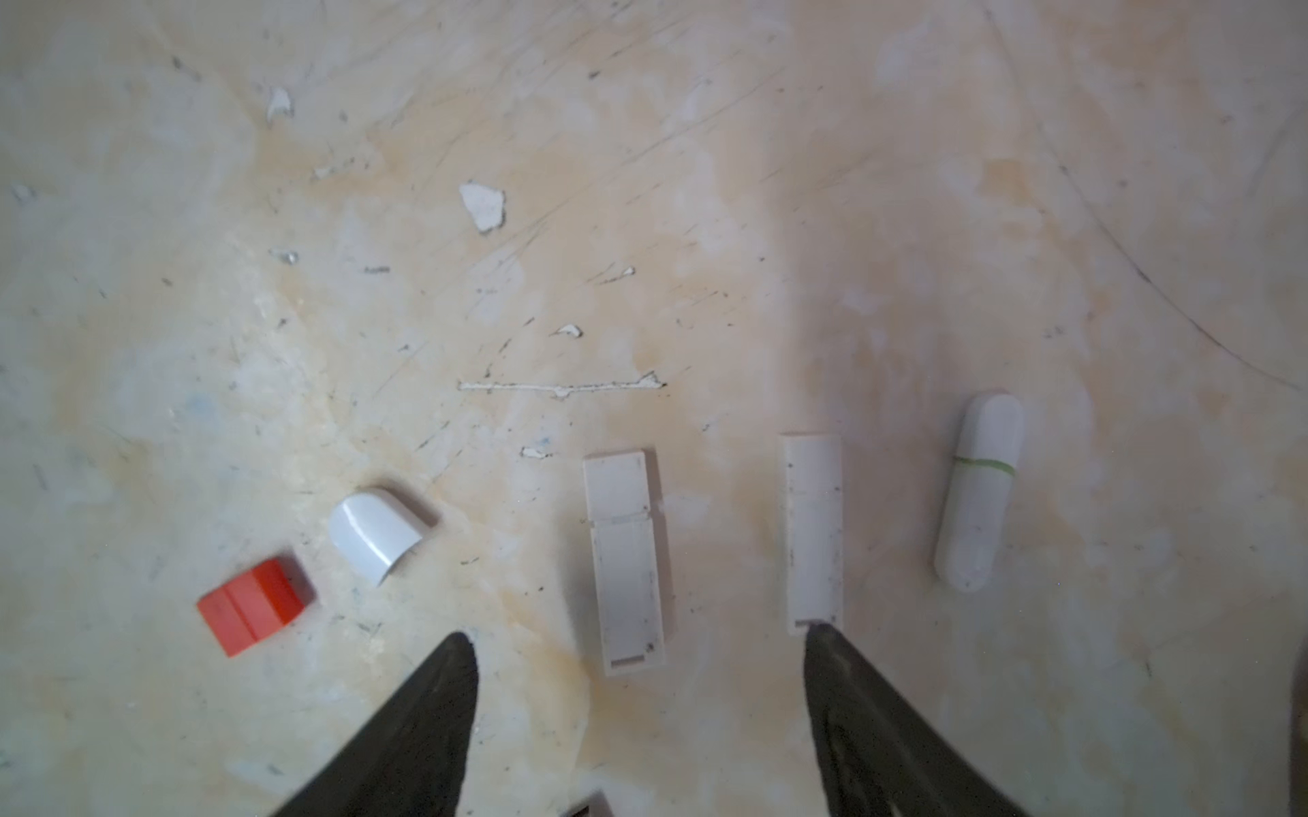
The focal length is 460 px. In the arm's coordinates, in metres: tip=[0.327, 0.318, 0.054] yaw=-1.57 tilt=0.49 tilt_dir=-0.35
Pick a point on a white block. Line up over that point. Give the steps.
White block: at (615, 474)
Going straight down, the gripper lands at: (616, 577)
Gap right in the picture: about -0.001 m
Gap up in the picture: about 0.029 m
Picture right, in the arm's axes = (cos(yaw), sin(yaw)) = (cos(-1.57), sin(-1.57)) = (0.001, -1.000)
Picture up, in the arm's axes = (-sin(yaw), cos(yaw)) = (1.000, 0.001)
Move = gap right * picture right + gap up * picture up = -0.001 * (0.001, -1.000) + 0.029 * (1.000, 0.001) = (0.029, 0.001) m
Target = tip + move = (0.327, 0.318) + (0.029, 0.001) = (0.356, 0.319) m
Distance to move = sqrt(0.029^2 + 0.001^2) = 0.029 m
Lined up before the move (within 0.02 m)? 0.029 >= 0.02, so no
